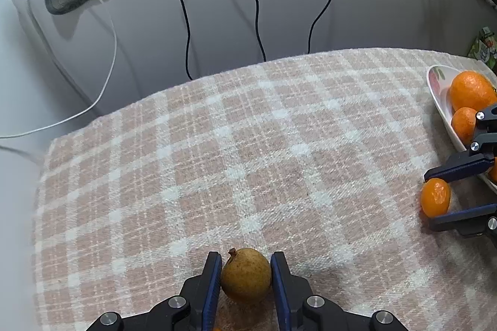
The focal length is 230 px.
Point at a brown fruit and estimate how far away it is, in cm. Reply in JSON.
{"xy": [245, 280], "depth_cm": 10.5}
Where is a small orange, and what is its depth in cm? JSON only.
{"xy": [436, 195], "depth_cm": 11.7}
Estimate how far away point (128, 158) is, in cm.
17.1
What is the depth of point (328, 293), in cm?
12.1
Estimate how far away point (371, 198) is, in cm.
14.1
